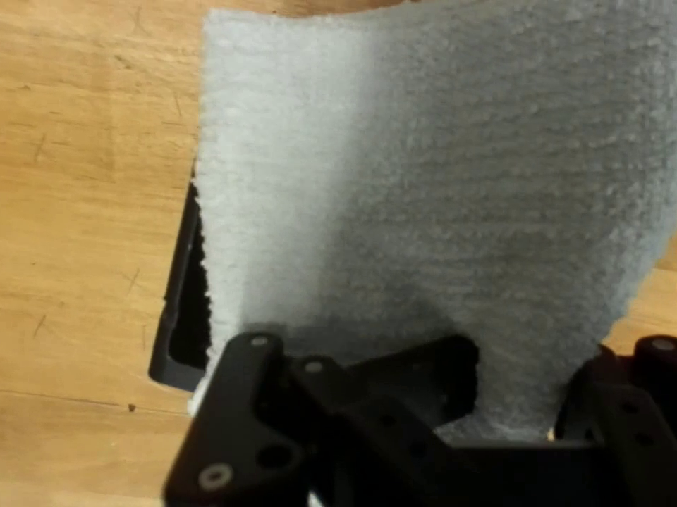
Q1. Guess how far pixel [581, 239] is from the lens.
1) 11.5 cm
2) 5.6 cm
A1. 1)

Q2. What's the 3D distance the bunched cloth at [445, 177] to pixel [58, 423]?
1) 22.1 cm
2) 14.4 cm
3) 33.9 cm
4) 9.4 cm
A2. 3)

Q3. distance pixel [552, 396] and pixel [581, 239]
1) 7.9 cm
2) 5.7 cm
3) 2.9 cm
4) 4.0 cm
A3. 4)

